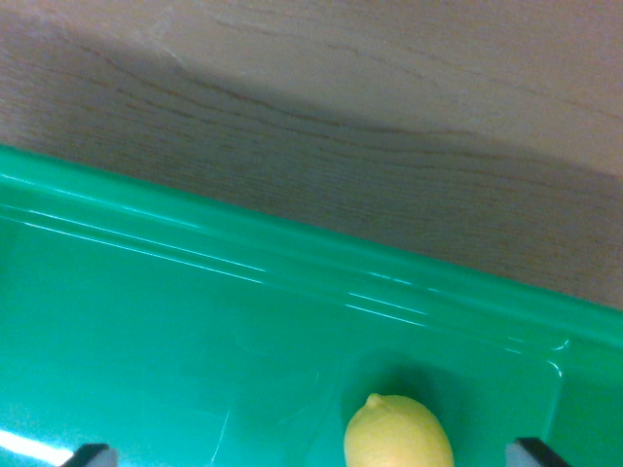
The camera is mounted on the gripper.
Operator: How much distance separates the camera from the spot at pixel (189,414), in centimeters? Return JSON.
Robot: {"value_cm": 32.7}
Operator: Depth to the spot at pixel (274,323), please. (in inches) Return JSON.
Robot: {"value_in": 13.0}
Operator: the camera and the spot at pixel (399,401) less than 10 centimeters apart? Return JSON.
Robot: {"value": false}
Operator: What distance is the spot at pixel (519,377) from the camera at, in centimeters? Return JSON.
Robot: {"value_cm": 33.4}
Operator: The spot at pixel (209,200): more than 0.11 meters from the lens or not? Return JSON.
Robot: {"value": true}
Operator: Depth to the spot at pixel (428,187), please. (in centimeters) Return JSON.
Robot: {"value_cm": 33.6}
